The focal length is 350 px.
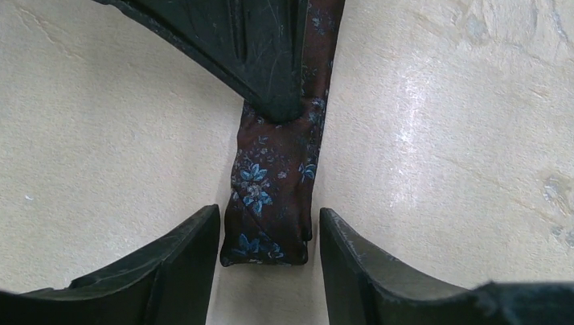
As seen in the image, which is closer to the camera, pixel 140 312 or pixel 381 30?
pixel 140 312

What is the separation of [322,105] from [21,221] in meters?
0.15

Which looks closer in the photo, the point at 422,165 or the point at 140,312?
the point at 140,312

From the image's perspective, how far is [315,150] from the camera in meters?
0.15

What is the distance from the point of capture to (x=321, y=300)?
16.1 centimetres

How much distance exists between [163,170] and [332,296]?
3.83 inches

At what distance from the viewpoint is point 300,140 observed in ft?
0.48

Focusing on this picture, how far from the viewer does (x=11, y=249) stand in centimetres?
15.7

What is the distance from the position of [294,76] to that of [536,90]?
128 millimetres

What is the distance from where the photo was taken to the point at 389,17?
172mm

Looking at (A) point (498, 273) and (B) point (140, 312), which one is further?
(A) point (498, 273)

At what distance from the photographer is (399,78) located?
0.557ft

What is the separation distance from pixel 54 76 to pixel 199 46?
0.301 feet

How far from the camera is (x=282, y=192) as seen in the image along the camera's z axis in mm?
143

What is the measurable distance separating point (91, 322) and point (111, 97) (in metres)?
0.14

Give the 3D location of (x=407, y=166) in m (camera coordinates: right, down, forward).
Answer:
(0.058, 0.002, 0.167)

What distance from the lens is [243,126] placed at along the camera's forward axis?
15.1 cm

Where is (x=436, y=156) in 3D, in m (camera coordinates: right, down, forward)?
(0.073, -0.003, 0.168)

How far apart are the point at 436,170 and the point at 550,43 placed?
0.09 m

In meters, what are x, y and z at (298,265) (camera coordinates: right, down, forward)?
(0.005, 0.044, 0.151)

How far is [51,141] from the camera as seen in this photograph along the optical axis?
0.16m
